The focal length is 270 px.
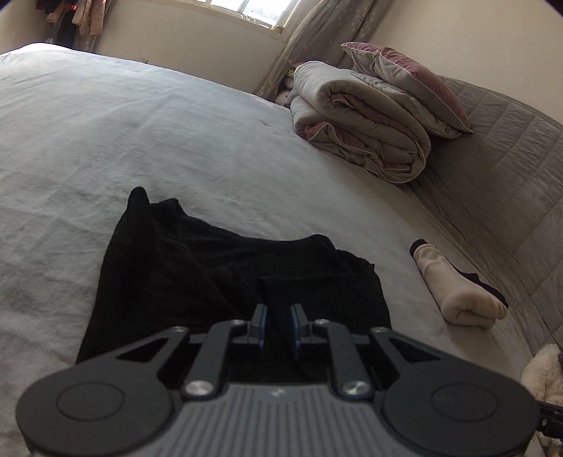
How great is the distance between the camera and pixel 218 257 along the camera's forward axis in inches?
9.98

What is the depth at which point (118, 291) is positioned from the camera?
17.1cm

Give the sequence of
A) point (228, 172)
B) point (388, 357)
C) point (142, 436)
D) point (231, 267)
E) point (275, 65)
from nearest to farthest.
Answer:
point (142, 436) < point (388, 357) < point (231, 267) < point (228, 172) < point (275, 65)

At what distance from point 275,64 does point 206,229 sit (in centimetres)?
218.6

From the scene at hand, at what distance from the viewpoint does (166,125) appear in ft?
1.690

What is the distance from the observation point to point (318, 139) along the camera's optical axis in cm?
87.1

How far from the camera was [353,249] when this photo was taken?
0.400 metres

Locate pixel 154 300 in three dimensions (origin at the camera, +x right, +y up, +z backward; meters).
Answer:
(-0.095, -0.053, -0.181)

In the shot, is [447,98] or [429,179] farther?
[429,179]

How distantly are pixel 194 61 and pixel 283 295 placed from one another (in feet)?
7.425

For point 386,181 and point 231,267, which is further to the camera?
point 386,181

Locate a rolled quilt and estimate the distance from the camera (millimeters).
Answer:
(359, 119), 780 millimeters

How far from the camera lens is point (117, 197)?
262mm

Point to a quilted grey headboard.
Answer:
(514, 166)

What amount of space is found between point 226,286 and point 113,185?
0.637 feet

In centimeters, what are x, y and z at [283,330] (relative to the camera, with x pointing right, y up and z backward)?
(0.2, -8.3, -21.0)

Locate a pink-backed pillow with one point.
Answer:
(406, 84)

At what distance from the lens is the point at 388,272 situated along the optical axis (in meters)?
0.388

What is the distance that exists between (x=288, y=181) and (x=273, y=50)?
198.0 cm

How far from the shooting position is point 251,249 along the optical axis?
286mm
